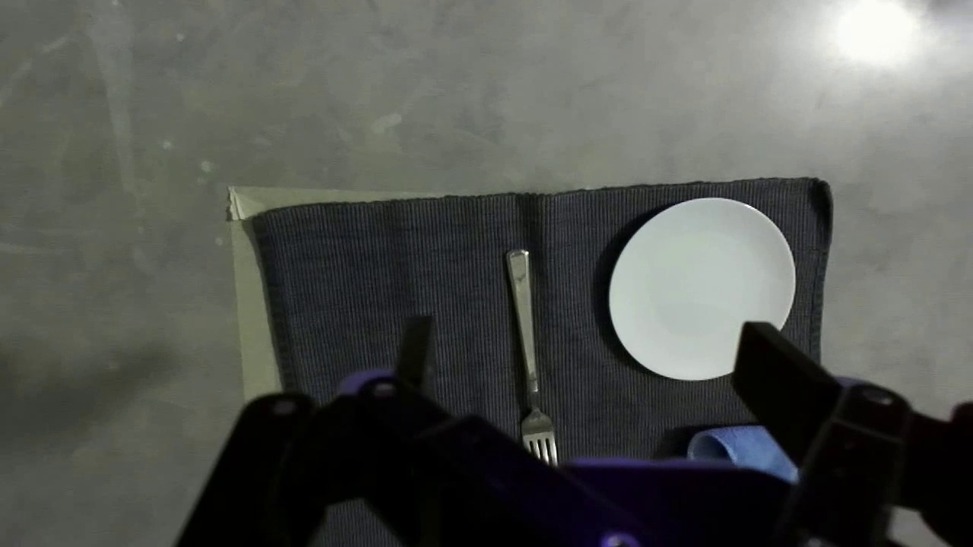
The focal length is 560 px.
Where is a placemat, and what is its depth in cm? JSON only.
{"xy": [373, 264], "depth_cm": 40.8}
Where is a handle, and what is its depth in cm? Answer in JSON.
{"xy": [518, 264], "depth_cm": 40.9}
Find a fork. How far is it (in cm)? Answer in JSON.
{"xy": [535, 426], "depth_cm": 43.2}
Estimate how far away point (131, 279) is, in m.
0.403
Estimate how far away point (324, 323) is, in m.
0.415
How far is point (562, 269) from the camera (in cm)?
41.1
